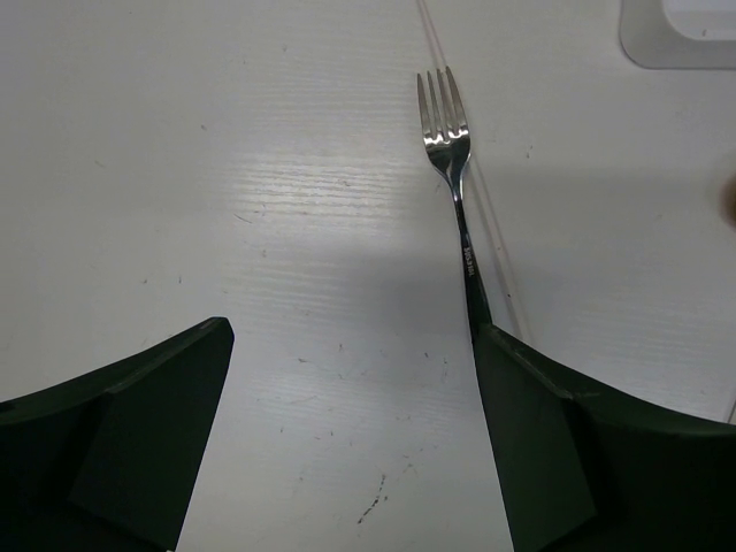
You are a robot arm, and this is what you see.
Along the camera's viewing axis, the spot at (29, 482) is 6.3 centimetres out.
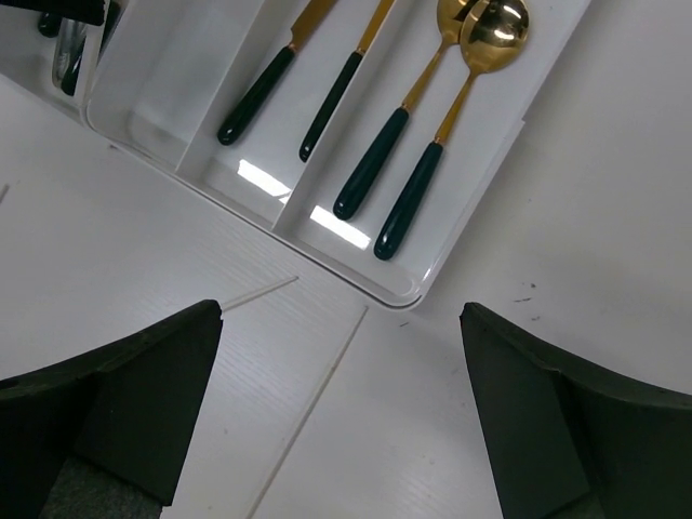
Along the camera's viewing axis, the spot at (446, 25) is 27.9 centimetres out.
